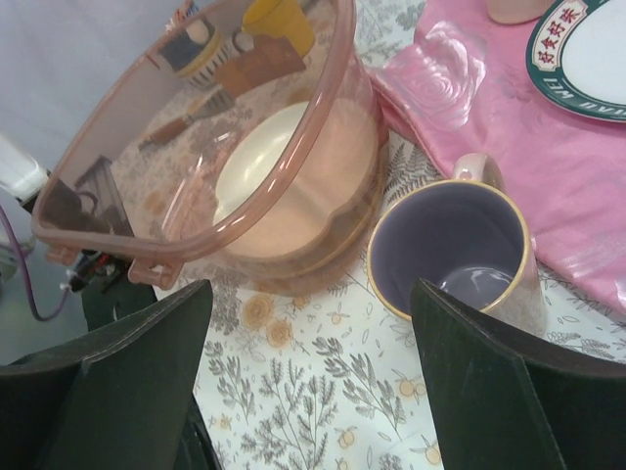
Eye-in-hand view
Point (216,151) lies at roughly 23.9 inches from the camera.
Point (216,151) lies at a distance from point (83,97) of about 15.8 inches.
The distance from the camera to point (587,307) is 10.0 inches.
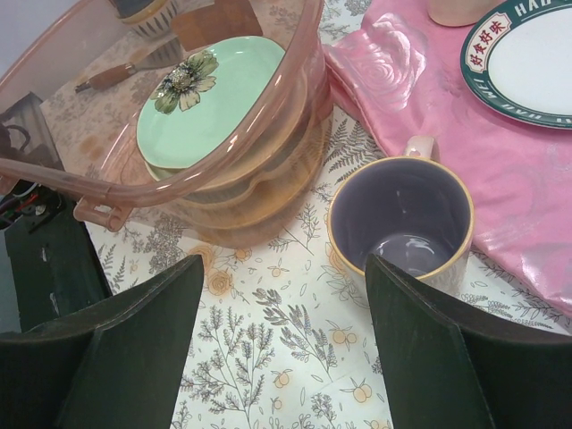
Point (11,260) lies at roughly 20.4 inches from the camera.
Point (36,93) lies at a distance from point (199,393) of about 18.1 inches.
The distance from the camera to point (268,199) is 14.2 inches.
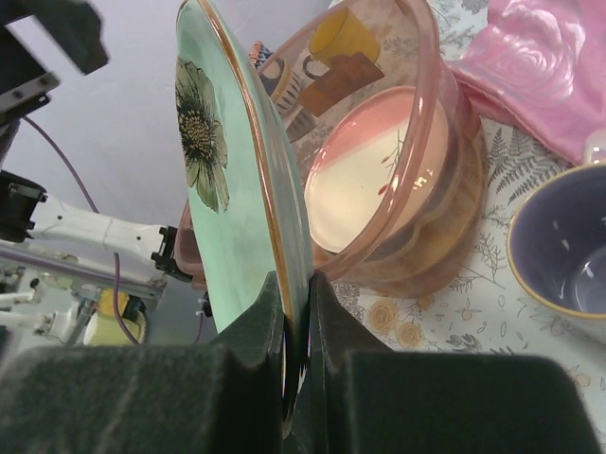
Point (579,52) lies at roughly 13.0 inches from the camera.
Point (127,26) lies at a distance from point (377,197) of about 26.4 inches.
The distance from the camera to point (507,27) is 16.3 inches.
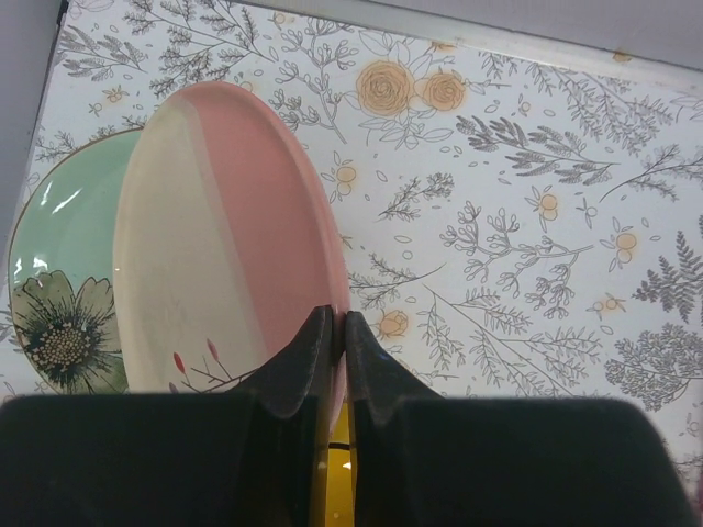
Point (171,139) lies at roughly 7.7 inches from the camera.
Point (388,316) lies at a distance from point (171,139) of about 6.8 inches.
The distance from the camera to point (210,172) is 7.3 inches.
